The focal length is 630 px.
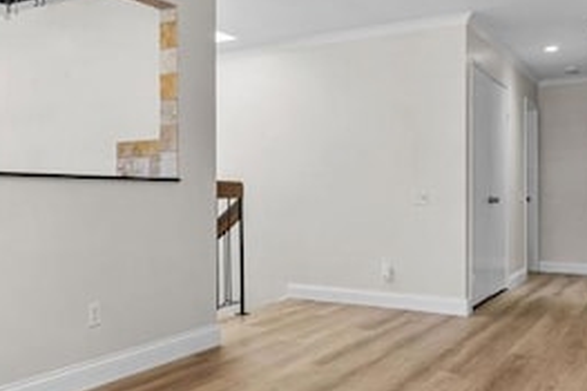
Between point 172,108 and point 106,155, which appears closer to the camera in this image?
point 172,108

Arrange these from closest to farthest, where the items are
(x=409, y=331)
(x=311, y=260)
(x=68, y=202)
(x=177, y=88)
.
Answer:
(x=68, y=202), (x=177, y=88), (x=409, y=331), (x=311, y=260)

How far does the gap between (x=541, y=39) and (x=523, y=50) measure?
469 millimetres

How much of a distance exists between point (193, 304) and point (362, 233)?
221cm

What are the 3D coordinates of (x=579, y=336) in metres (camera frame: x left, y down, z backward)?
(-1.98, 0.98, -4.51)

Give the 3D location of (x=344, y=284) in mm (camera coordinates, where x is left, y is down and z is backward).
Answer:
(-453, 813, -5772)

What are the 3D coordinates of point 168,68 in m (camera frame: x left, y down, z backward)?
(0.76, -0.76, -3.77)

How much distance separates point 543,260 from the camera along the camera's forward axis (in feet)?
26.6

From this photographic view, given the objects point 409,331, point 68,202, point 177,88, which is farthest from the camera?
point 409,331

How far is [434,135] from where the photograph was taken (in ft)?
17.7

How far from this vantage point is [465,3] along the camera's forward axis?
496 centimetres

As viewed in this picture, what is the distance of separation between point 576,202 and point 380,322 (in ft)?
14.0

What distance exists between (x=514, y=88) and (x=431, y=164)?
2218 mm

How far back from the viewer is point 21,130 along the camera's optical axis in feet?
16.6

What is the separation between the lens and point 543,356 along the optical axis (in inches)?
156

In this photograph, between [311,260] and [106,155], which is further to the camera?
[311,260]

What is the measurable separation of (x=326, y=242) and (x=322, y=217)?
0.23 meters

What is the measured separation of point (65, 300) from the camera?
120 inches

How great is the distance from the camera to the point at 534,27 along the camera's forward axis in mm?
5737

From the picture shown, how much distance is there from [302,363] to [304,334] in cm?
74

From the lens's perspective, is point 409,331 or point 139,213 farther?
point 409,331

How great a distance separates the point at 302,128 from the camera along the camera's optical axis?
6.03 meters

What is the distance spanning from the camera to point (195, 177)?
12.8ft
